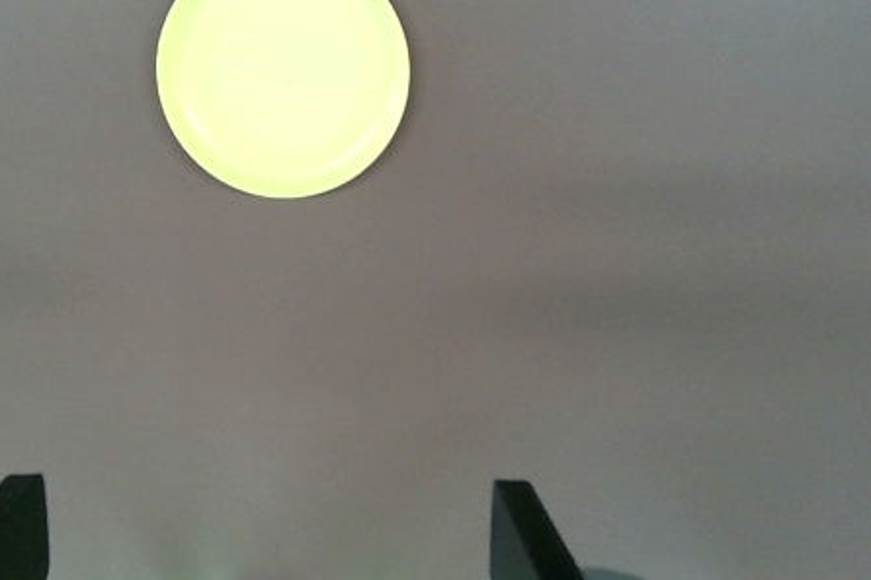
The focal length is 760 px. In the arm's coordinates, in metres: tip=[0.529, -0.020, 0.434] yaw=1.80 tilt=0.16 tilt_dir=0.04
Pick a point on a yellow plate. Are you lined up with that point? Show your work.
Yellow plate: at (280, 45)
Spot straight below the gripper: (323, 149)
Gap right in the picture ~ -0.031 m
Gap up in the picture ~ 0.078 m
Picture right, in the arm's axes = (cos(yaw), sin(yaw)) = (cos(1.80), sin(1.80)) = (-0.227, 0.974)
Picture up, in the arm's axes = (-sin(yaw), cos(yaw)) = (-0.974, -0.227)
Move = gap right * picture right + gap up * picture up = -0.031 * (-0.227, 0.974) + 0.078 * (-0.974, -0.227) = (-0.069, -0.048) m
New position = tip + move = (0.529, -0.020) + (-0.069, -0.048) = (0.460, -0.068) m
Distance to move = sqrt((-0.069)**2 + (-0.048)**2) = 0.084 m
Lined up (within 0.02 m)? 0.084 >= 0.02, so no
